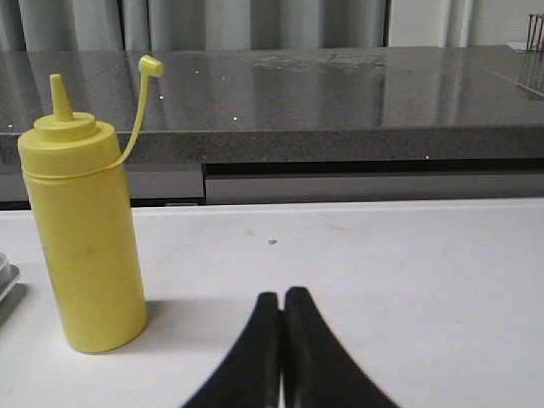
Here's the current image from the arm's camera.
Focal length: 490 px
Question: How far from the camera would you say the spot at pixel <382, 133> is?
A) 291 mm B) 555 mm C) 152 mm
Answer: B

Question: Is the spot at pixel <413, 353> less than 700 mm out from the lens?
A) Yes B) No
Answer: A

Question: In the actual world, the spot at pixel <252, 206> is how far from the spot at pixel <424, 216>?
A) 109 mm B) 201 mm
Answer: B

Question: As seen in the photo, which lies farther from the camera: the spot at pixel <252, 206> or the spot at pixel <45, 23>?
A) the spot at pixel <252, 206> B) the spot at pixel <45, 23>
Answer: B

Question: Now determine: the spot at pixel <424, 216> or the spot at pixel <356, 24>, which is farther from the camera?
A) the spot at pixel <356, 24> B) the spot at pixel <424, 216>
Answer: A

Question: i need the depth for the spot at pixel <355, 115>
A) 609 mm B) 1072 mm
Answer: A

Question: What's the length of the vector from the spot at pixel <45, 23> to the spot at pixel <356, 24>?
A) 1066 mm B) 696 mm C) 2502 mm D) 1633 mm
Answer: B

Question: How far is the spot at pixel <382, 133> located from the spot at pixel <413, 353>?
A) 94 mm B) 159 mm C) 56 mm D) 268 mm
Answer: D

